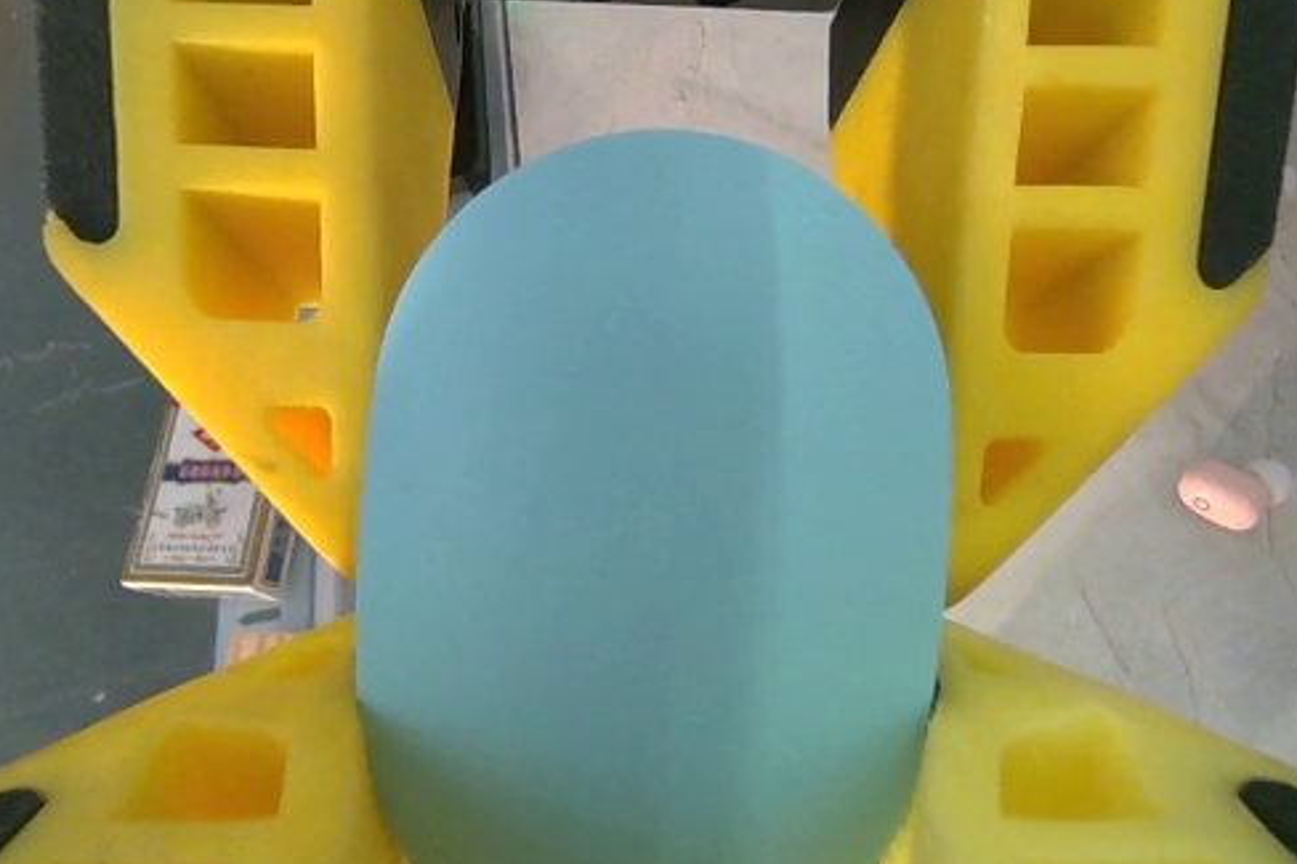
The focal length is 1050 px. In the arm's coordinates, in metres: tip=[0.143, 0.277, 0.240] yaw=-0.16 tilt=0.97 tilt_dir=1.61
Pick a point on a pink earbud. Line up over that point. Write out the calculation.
Pink earbud: pixel (1226, 493)
Where the gripper would land: (636, 679)
Gap right in the image ~ 0.103 m
Gap up in the image ~ 0.066 m
Image right, in the arm's axes = (cos(yaw), sin(yaw)) = (cos(-0.16), sin(-0.16)) = (0.987, -0.159)
Image up, in the arm's axes = (-sin(yaw), cos(yaw)) = (0.159, 0.987)
Move = gap right * image right + gap up * image up = 0.103 * (0.987, -0.159) + 0.066 * (0.159, 0.987) = (0.112, 0.049) m
New position = tip + move = (0.143, 0.277) + (0.112, 0.049) = (0.255, 0.326) m
Distance to move = sqrt(0.112**2 + 0.049**2) = 0.122 m
Lined up before moving (within 0.02 m)? 0.122 >= 0.02, so no
